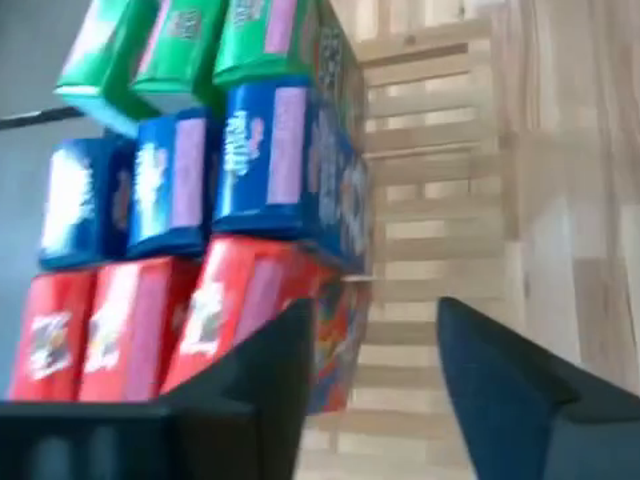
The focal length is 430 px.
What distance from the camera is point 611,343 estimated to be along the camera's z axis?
358mm

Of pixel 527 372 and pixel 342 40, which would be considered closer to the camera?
pixel 527 372

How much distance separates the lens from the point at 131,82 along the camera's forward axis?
25.0 cm

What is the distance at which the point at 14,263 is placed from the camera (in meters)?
1.944

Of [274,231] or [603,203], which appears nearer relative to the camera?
[274,231]

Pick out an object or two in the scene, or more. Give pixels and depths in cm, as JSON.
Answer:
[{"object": "red boxes", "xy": [142, 327], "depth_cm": 18.0}]

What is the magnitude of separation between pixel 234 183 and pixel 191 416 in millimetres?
152

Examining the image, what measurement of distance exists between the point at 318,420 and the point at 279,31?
0.219 m

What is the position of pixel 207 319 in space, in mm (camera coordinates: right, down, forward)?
(-43, 31, 169)

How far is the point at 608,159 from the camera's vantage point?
1.302 feet

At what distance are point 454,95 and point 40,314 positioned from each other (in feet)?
0.891

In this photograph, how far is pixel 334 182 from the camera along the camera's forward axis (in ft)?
0.701

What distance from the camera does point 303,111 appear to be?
7.24 inches

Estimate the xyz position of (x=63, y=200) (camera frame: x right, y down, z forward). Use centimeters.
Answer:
(-12.7, -1.9, 21.9)

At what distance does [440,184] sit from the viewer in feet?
0.915

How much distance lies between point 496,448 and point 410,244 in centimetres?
20.6

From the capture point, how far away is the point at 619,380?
1.144 feet

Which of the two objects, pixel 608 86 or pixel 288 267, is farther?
pixel 608 86
